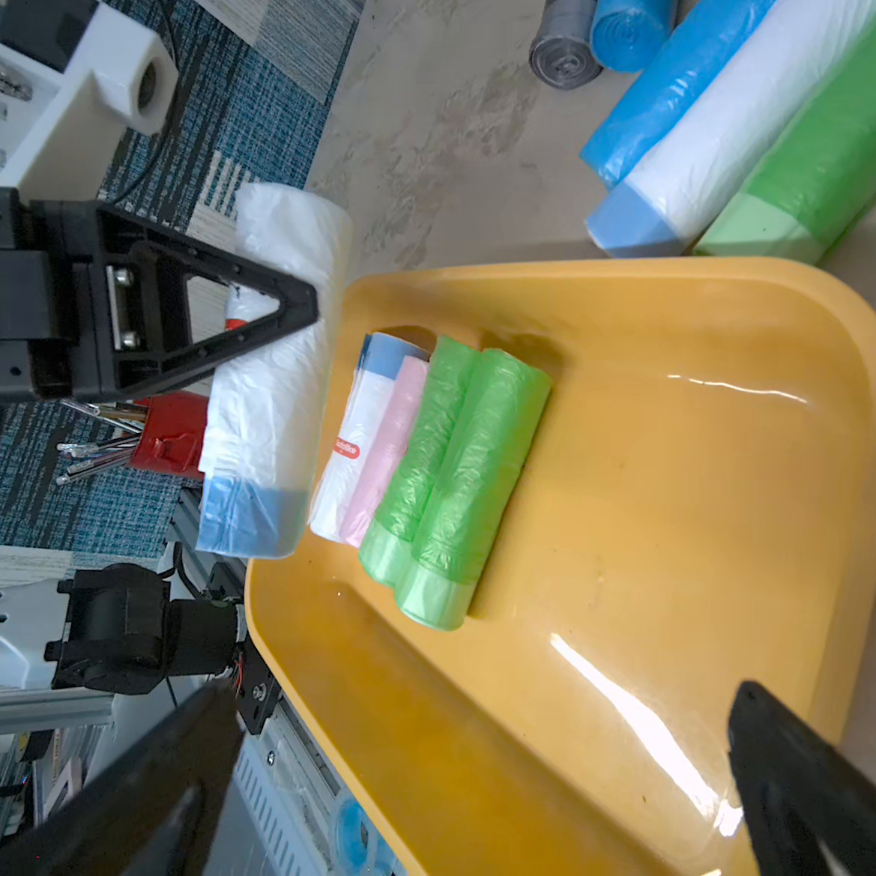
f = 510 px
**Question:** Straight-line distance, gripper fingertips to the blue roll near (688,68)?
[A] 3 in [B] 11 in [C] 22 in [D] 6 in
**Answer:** [B]

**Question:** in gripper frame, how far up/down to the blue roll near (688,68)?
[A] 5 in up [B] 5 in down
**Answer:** [A]

